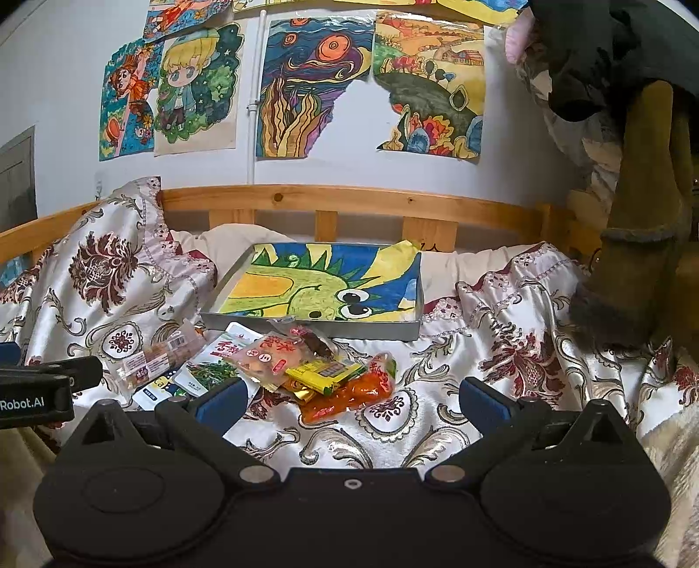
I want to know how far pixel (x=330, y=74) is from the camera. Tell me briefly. Around 611 millimeters.
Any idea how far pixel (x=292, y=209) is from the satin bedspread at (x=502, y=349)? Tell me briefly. 512 millimeters or so.
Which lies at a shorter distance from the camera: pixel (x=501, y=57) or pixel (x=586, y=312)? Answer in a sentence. Pixel (x=586, y=312) sits closer.
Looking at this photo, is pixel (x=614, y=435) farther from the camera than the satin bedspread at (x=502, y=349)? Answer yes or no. No
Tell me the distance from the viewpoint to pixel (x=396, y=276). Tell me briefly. Approximately 612 millimeters.
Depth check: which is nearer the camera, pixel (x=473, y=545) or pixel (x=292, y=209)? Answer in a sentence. That would be pixel (x=473, y=545).
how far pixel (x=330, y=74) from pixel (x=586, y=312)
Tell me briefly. Best guess: 689 millimeters.
